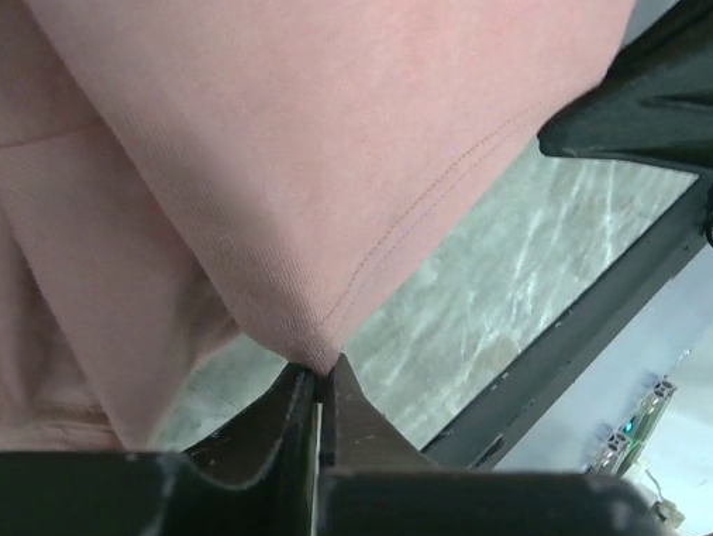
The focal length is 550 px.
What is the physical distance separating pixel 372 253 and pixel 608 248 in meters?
0.254

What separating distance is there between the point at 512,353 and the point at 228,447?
0.282 m

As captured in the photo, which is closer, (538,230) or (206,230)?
(206,230)

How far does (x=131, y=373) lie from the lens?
136 mm

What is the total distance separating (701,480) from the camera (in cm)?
140.8

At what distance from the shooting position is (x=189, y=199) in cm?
11.6

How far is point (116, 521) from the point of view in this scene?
0.030 m

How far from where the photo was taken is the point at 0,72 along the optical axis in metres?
0.091

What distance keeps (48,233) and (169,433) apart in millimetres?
82

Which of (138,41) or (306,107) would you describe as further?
(306,107)

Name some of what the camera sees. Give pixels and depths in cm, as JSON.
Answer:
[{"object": "hemmed pink cloth", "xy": [320, 167], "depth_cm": 13.5}]

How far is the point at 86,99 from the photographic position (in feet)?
0.333

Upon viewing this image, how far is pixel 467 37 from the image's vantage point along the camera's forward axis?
15.5 centimetres

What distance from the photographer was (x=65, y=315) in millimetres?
117

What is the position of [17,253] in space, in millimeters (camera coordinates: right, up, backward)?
(-67, 3, -107)

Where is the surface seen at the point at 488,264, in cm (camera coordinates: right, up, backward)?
(6.0, 0.1, -25.5)

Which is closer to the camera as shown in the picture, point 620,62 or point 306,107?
point 306,107

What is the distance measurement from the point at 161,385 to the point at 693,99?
0.617 ft
